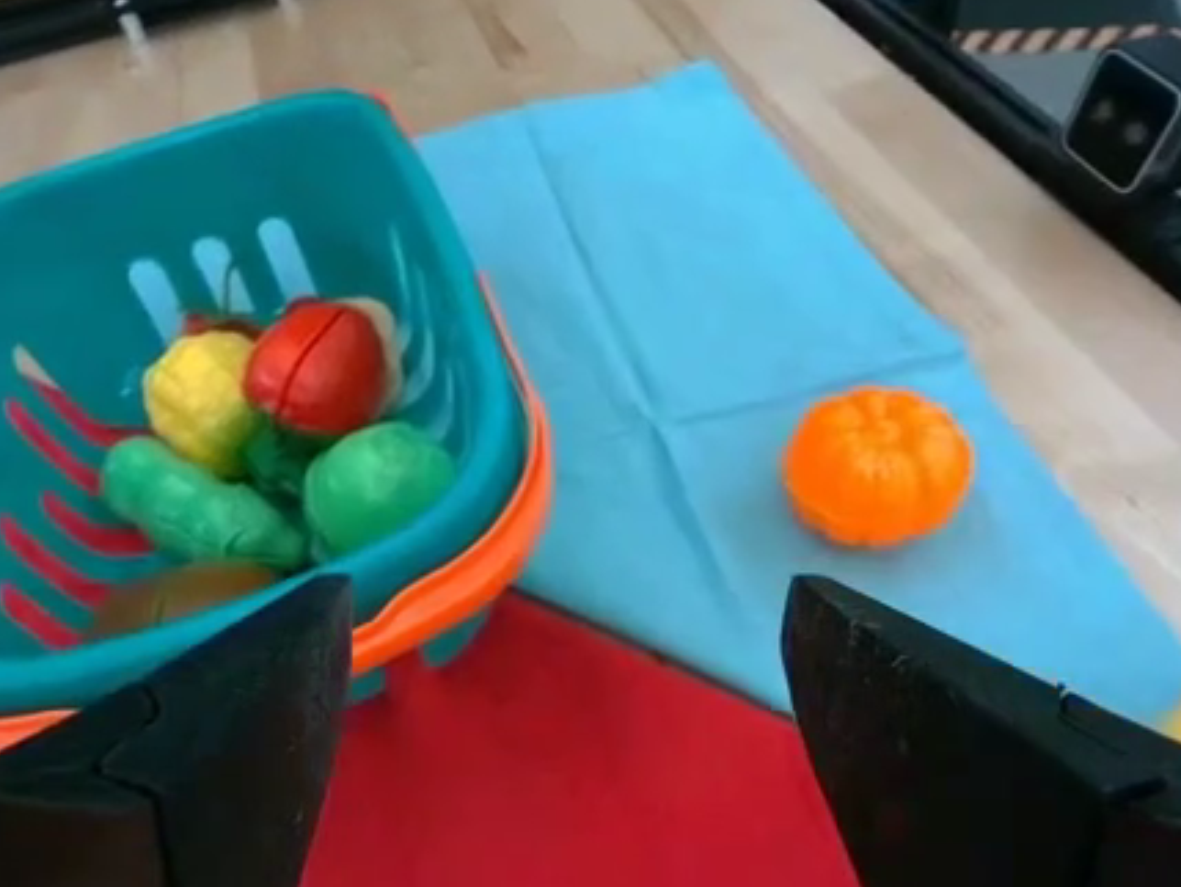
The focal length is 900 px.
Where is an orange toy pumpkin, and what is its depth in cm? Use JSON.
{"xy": [879, 455], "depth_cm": 25.8}
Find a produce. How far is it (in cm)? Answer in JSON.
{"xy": [194, 400], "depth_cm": 31.0}
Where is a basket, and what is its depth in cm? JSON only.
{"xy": [268, 207], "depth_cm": 35.5}
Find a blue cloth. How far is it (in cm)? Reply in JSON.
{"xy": [700, 304], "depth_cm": 36.3}
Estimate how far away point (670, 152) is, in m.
0.432
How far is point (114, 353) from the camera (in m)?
0.358
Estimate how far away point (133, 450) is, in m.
0.313
